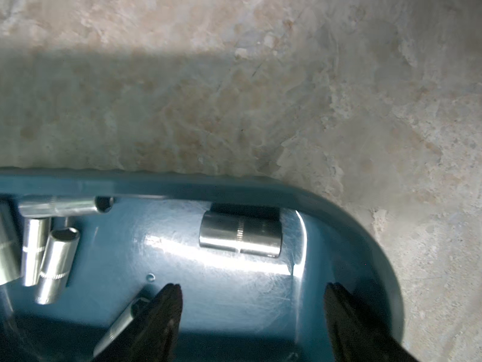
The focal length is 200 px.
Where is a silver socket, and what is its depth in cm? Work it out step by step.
Pixel: (62, 239)
Edge pixels: (45, 304), (66, 228)
Size in the image = sqrt((66 - 45)**2 + (304 - 228)**2) = 79 px
Actual size ~ 5.4 cm
Distance from the camera = focal length * actual size / size in the image = 200 * 5.4 / 79 = 13.7 cm
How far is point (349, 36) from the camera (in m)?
0.11
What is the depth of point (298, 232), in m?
0.12
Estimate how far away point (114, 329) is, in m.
0.14
